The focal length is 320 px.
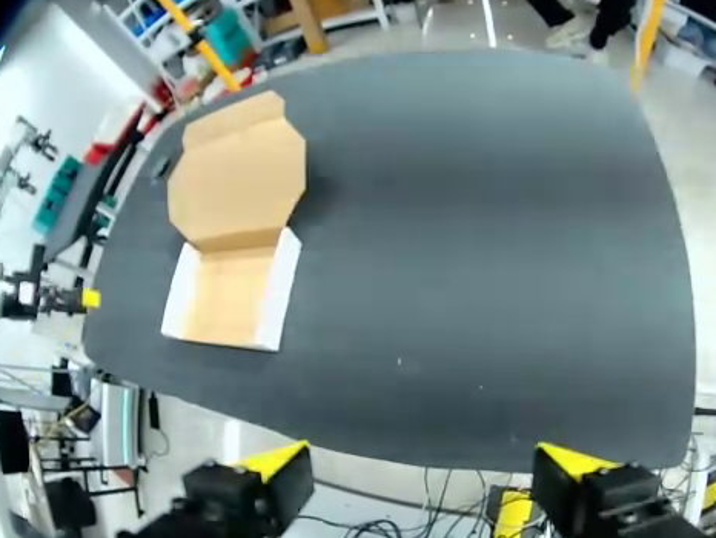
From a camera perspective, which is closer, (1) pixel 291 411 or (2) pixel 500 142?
(1) pixel 291 411

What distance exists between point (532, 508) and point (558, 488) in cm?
102.5

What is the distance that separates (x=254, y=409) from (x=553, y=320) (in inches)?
14.15

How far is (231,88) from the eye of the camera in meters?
1.142

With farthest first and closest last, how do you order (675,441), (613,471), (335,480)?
(335,480) → (675,441) → (613,471)

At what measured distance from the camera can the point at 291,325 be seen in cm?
37.9

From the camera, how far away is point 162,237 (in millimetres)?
569

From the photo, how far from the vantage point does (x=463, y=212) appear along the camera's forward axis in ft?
1.183

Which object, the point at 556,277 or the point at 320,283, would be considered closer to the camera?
the point at 556,277

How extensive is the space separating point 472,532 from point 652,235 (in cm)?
94.8

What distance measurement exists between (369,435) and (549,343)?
20.9 centimetres

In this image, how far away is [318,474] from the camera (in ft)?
3.207

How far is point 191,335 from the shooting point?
43.4cm

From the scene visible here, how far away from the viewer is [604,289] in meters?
0.271

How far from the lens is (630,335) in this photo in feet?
0.795

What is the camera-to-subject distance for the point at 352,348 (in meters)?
0.341

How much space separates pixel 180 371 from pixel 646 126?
83.0cm

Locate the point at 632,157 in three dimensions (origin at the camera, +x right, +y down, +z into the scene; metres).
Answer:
(0.372, -0.185, 0.317)

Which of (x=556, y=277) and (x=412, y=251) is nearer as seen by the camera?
(x=556, y=277)

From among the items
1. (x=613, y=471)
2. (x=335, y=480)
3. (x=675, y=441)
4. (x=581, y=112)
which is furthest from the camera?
(x=335, y=480)

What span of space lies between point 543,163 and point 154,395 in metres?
1.943

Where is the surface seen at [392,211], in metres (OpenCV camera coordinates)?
(0.041, -0.072, 0.393)

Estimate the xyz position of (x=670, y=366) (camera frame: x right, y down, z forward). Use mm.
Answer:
(332, 90, 210)
